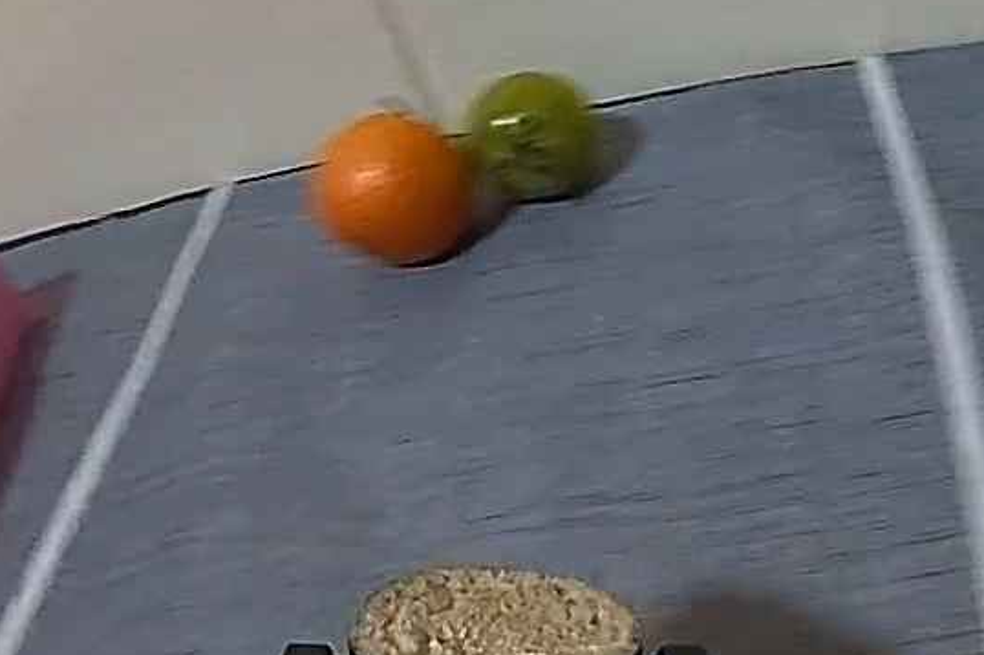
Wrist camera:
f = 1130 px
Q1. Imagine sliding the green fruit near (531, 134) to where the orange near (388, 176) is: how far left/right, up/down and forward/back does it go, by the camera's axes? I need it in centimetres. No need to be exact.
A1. 3 cm left, 1 cm down, 1 cm back

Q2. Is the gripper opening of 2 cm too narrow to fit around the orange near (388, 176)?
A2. Yes

